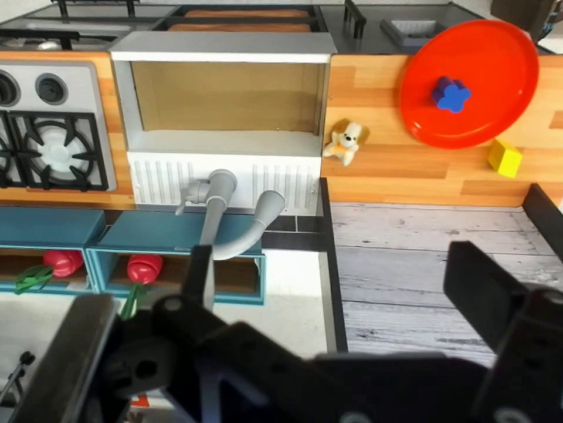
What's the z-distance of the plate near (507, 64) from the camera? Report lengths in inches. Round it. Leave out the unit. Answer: 23
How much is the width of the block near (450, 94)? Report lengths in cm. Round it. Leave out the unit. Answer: 5
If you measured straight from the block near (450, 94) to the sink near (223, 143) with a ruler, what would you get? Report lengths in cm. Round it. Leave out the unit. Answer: 37
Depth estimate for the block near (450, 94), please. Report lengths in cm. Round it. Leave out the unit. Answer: 60
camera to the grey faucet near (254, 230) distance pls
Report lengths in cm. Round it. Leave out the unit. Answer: 62
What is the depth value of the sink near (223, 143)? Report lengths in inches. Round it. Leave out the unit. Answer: 30
